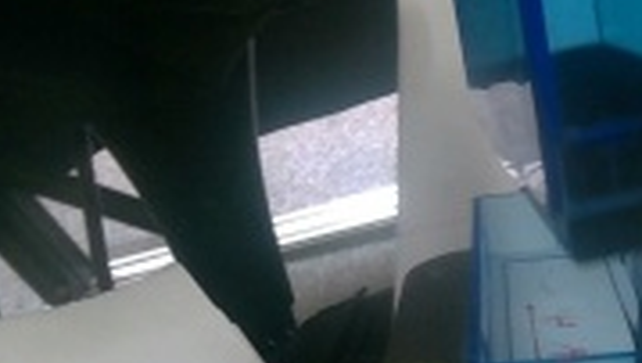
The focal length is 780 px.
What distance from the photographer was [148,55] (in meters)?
0.367

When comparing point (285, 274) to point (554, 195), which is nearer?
point (554, 195)

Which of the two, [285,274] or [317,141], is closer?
[285,274]

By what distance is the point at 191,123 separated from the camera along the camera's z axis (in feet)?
1.430

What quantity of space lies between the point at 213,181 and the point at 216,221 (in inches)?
1.00

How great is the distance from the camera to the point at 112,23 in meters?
0.347

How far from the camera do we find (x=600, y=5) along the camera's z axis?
0.305ft

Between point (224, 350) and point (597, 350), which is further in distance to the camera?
point (224, 350)

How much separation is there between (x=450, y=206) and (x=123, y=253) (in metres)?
1.337

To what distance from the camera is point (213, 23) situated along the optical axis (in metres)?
0.349

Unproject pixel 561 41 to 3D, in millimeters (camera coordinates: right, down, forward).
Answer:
(30, -17, 95)

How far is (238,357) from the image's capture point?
31.6cm

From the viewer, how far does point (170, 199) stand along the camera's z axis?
1.530 ft

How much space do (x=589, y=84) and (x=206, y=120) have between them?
357 mm

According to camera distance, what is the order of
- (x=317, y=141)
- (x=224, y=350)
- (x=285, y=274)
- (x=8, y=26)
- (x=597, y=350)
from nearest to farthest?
(x=597, y=350) → (x=224, y=350) → (x=8, y=26) → (x=285, y=274) → (x=317, y=141)

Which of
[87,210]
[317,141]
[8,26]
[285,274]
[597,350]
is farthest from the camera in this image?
[317,141]

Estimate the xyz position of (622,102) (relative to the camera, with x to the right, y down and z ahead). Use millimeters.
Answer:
(37, -10, 92)

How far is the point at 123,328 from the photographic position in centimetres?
32.0

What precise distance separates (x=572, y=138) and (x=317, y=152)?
60.94 inches

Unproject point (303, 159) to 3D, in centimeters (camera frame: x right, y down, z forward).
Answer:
(-2.9, -4.1, 163.8)

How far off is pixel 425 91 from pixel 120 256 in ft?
4.185

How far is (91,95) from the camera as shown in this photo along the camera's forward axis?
1.268 feet

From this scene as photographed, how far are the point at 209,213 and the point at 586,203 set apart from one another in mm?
388
